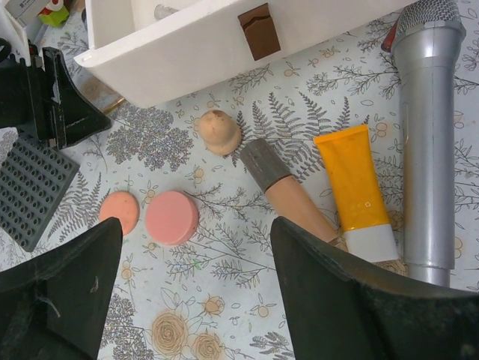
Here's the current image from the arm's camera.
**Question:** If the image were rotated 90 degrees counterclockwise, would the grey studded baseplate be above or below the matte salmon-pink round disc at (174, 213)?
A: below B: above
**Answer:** A: below

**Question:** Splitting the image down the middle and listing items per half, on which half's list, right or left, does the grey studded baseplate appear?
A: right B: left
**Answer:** B: left

